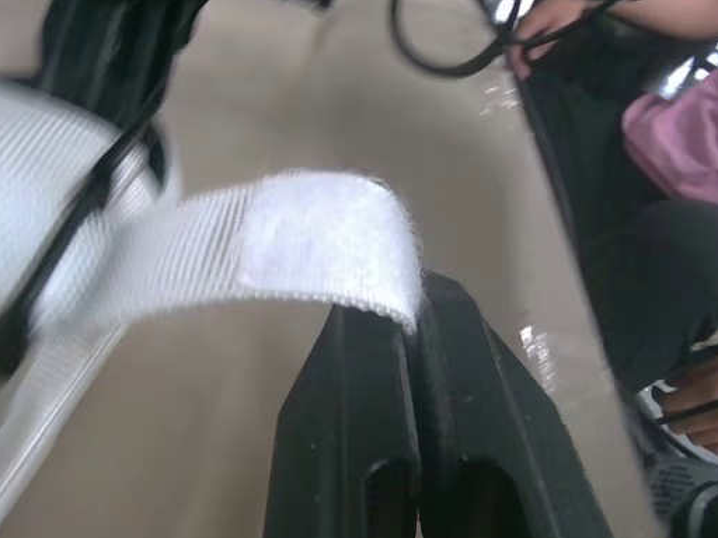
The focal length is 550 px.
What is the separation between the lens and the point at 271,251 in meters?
0.067

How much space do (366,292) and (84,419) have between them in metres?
0.082

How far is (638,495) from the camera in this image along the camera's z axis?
15.4cm

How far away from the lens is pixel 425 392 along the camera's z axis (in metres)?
0.066

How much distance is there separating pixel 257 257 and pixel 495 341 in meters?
0.032

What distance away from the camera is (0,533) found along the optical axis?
96 millimetres

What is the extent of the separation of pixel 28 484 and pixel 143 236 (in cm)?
6.3

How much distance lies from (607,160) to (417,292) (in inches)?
35.11

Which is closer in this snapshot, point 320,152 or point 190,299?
point 190,299

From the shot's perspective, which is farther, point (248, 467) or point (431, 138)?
point (431, 138)

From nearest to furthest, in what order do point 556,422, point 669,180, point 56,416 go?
1. point 556,422
2. point 56,416
3. point 669,180

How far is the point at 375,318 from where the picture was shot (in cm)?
7.3

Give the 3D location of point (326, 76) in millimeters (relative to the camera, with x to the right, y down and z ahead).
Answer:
(-15, -90, 257)

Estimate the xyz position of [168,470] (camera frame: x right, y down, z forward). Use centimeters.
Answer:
(-4.1, 4.3, 11.7)

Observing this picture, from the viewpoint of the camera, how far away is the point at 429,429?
0.206ft

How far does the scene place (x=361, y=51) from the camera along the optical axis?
11.23 inches

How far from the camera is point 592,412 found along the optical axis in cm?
16.9

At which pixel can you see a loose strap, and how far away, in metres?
[305,240], 0.069 metres
